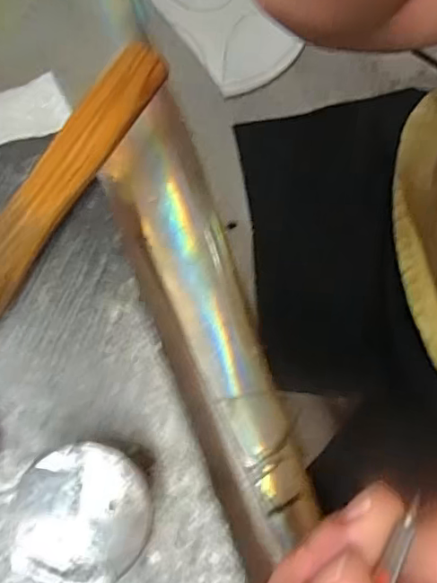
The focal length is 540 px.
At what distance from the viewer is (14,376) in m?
0.16

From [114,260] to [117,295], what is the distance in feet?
0.04

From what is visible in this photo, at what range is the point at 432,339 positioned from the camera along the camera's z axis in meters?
0.32

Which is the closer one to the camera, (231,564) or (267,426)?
(231,564)

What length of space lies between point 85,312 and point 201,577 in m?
0.08

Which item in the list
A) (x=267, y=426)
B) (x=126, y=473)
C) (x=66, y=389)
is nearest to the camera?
(x=126, y=473)

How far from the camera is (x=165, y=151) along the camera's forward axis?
0.26 metres

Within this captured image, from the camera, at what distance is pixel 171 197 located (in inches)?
9.85

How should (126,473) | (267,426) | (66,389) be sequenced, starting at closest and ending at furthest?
(126,473)
(66,389)
(267,426)

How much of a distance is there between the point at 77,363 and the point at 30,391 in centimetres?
1.6

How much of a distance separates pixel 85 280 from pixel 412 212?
0.791ft

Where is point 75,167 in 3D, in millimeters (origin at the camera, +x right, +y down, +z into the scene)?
(-46, -39, 169)

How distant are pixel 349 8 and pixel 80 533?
0.21 m

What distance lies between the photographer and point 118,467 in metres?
0.13

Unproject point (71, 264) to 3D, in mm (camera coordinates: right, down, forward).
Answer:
(-48, -9, 170)

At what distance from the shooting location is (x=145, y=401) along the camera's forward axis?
0.16 meters

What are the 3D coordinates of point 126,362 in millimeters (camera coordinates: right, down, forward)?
(-29, 22, 163)

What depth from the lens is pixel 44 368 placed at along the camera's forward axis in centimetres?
15.8

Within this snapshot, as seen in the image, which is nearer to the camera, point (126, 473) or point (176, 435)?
point (126, 473)

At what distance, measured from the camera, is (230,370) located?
228mm

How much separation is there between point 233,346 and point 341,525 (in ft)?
0.39

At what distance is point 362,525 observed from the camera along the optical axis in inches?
4.61

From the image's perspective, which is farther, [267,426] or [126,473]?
[267,426]
